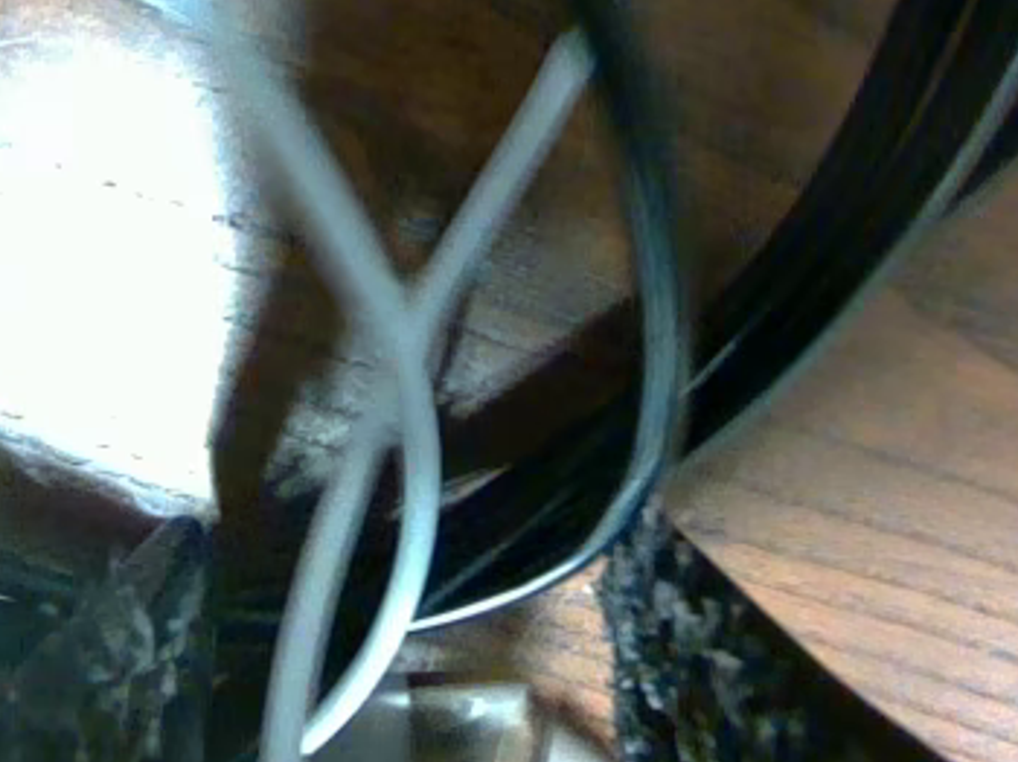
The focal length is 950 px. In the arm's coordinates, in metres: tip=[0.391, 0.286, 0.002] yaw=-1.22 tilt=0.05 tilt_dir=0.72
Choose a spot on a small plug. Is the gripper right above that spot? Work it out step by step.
Small plug: pixel (458, 728)
Where the gripper would land: (389, 576)
Gap right in the image ≈ 0.008 m
Gap up in the image ≈ -0.027 m
Image right, in the arm's axes = (cos(yaw), sin(yaw)) = (cos(-1.22), sin(-1.22)) = (0.344, -0.939)
Image up, in the arm's axes = (-sin(yaw), cos(yaw)) = (0.939, 0.344)
Move = gap right · image right + gap up · image up = 0.008 · (0.344, -0.939) + (-0.027) · (0.939, 0.344) = (-0.023, -0.017) m
New position = tip + move = (0.391, 0.286) + (-0.023, -0.017) = (0.368, 0.269) m
Distance to move = √((-0.023)² + (-0.017)²) = 0.029 m
Lined up (within 0.02 m)? 0.029 ≥ 0.02, so no
